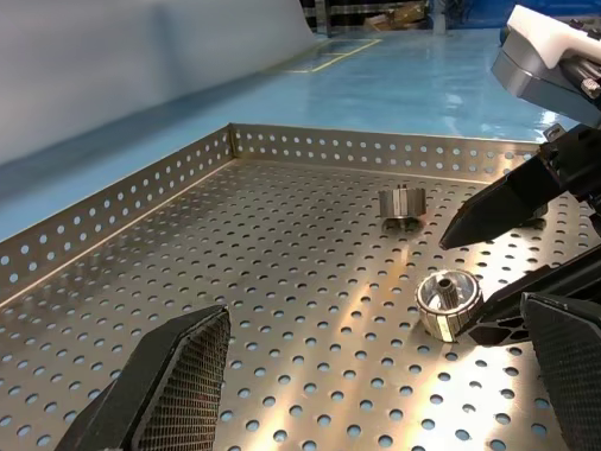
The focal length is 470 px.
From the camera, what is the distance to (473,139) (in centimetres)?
40.4

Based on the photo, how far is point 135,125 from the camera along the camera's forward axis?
2.299ft

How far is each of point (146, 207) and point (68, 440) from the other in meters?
0.381

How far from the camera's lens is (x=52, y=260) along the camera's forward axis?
35.6 centimetres

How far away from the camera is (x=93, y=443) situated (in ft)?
0.202

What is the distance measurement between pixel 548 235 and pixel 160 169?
331mm

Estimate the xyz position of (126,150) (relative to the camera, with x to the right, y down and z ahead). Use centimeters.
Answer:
(-21.9, -9.4, 61.0)

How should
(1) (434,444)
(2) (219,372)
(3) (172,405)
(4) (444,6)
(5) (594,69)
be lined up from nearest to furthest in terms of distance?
(3) (172,405) → (2) (219,372) → (5) (594,69) → (1) (434,444) → (4) (444,6)

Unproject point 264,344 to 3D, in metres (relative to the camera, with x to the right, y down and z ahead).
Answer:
(-0.020, 0.067, 0.257)

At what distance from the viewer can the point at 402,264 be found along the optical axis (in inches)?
12.22

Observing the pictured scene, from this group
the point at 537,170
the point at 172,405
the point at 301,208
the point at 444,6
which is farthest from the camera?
the point at 444,6

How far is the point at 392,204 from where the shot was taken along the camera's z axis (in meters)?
0.353

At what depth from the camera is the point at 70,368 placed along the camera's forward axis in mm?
259

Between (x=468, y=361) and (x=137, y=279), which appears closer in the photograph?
(x=468, y=361)

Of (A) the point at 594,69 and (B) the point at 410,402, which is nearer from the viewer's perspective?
(A) the point at 594,69

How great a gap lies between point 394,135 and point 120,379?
0.399 meters

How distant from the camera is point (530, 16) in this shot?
6.31 inches

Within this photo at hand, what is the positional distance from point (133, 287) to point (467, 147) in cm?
29.6

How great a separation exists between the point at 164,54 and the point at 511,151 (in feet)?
2.004

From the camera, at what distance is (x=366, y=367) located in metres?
0.234

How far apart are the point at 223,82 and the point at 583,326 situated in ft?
2.982

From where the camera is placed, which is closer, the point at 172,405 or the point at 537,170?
the point at 172,405

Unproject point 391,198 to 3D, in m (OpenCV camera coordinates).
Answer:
(0.069, -0.020, 0.353)
